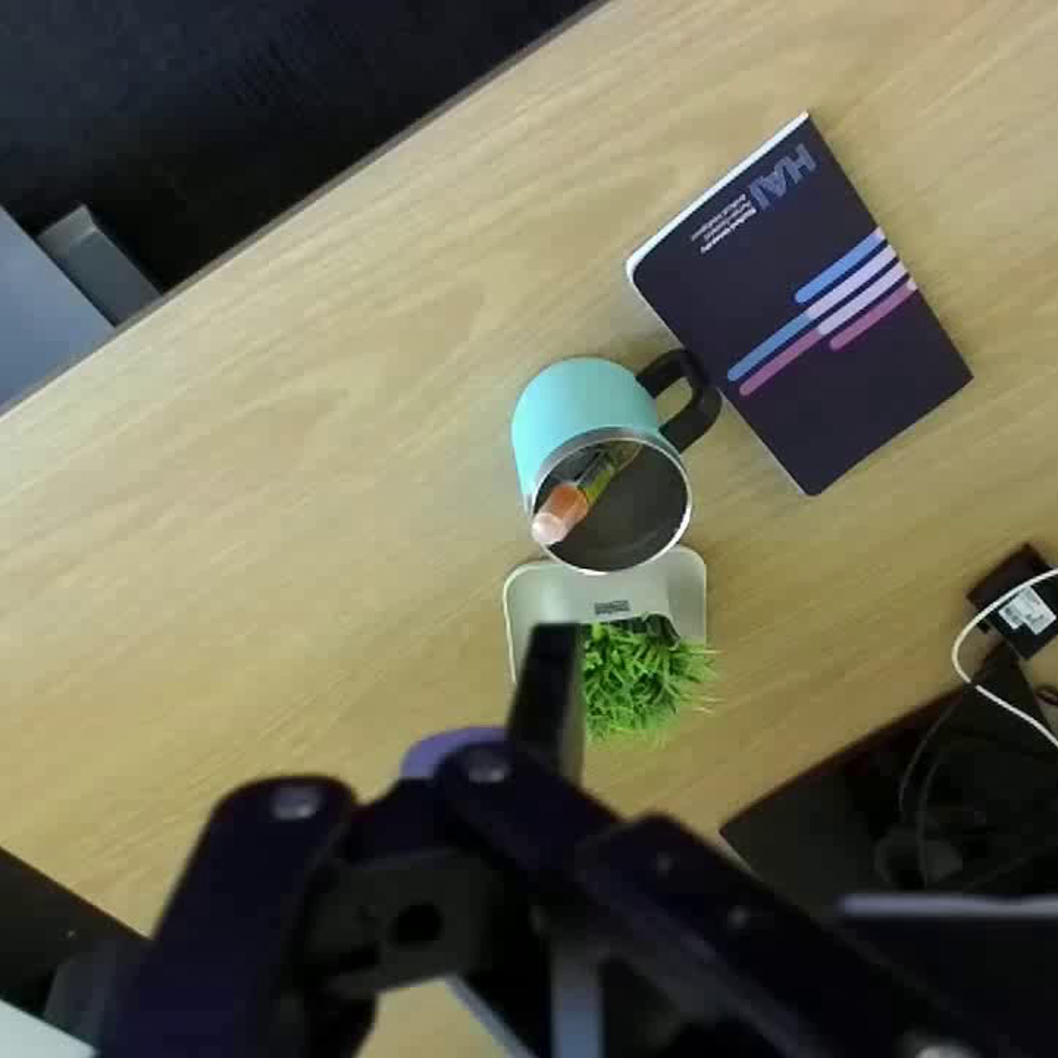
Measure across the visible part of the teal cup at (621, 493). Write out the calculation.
Actual span: about 12.3 cm
Endpoints: (611, 362), (627, 567)
Span in pixels = sqrt((627 - 611)^2 + (567 - 362)^2) = 206 px
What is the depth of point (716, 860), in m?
0.093
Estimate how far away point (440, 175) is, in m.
0.580
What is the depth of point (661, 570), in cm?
74.6
